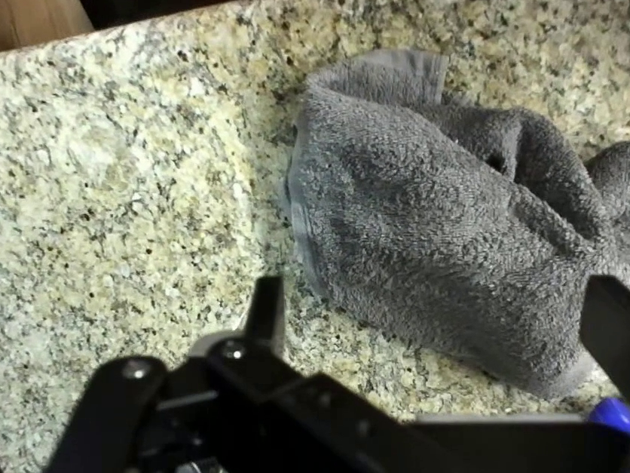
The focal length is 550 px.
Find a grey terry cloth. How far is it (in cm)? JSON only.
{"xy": [460, 224], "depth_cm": 32.5}
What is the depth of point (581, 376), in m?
0.366
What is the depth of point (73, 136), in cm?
45.3
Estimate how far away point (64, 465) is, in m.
0.084
